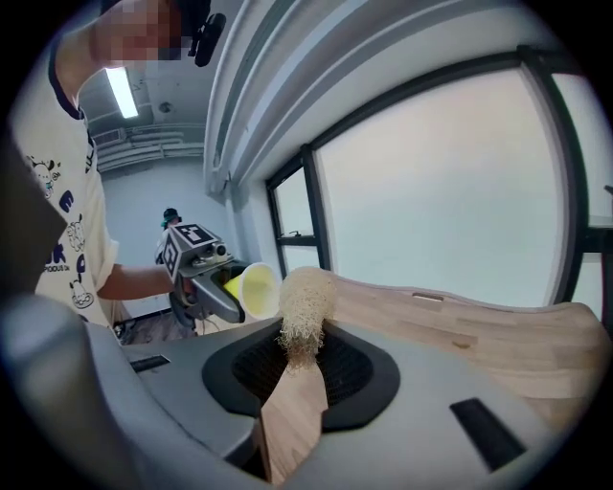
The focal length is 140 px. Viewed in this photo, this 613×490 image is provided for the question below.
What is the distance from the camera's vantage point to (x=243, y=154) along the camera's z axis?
143.3 cm

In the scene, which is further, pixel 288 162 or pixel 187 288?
pixel 288 162

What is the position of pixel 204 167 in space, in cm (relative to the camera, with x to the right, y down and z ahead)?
(-124.7, -91.7, 142.7)

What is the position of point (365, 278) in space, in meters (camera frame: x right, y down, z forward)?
(0.464, 0.286, 1.081)

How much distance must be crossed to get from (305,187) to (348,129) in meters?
0.648

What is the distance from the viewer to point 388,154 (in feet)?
2.383

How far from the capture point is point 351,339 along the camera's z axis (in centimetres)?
7.2

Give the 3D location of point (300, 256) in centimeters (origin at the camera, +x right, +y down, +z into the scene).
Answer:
(-7.7, 15.3, 167.6)

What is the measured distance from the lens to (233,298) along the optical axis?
15.7 centimetres

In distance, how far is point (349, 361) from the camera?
0.215 ft

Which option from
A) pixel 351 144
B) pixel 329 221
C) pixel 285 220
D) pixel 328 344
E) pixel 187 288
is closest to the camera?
pixel 328 344

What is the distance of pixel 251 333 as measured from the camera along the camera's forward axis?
0.075m

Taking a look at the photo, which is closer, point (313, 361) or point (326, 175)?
point (313, 361)

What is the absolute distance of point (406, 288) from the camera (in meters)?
0.522

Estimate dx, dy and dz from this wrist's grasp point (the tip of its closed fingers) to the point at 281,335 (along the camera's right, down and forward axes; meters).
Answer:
(-0.011, 0.014, -0.014)

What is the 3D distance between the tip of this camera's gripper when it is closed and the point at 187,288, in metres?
0.176

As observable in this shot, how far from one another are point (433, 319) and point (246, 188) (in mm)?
2154

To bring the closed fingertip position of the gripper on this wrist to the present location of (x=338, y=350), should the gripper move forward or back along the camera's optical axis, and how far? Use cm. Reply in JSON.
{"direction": "back", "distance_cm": 3.2}

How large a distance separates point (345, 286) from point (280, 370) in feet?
2.047

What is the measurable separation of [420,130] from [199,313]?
1127 mm

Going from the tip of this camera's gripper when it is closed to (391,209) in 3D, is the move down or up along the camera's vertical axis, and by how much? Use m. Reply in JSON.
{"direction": "up", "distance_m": 0.264}

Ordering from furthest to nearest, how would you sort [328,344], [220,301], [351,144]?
[351,144], [220,301], [328,344]

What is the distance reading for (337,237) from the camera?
122.8cm

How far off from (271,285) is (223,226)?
2.546m

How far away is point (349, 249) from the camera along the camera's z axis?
3.778ft

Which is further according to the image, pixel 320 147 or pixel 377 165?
pixel 320 147

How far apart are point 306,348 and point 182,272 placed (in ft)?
0.636
